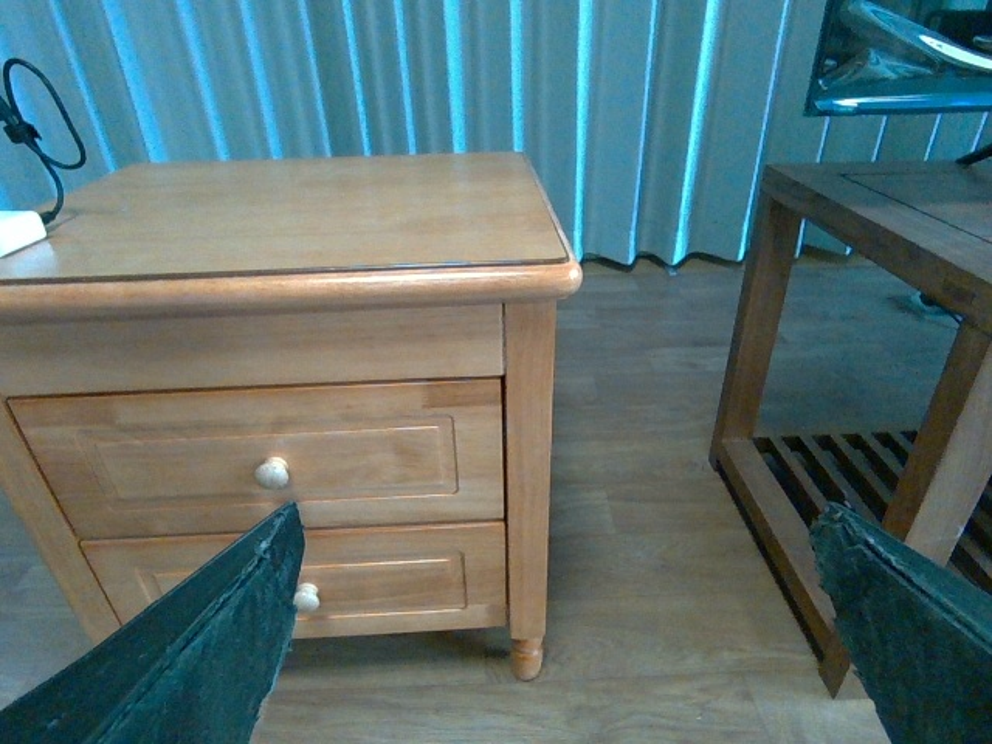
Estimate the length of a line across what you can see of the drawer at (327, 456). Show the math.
Physical span ≈ 36.8 cm
Edge pixels: (42, 469), (500, 449)
Span in pixels = √((500 − 42)² + (469 − 449)²) = 458 px
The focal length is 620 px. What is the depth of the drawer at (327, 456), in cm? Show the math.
Depth = focal length × physical span ÷ span in pixels = 620 × 36.8 ÷ 458 = 49.8 cm
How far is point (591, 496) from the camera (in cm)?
93.0
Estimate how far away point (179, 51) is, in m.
1.359
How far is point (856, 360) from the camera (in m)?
1.261
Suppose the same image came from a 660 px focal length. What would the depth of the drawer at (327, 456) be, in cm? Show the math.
Depth = focal length × physical span ÷ span in pixels = 660 × 36.8 ÷ 458 = 53.0 cm
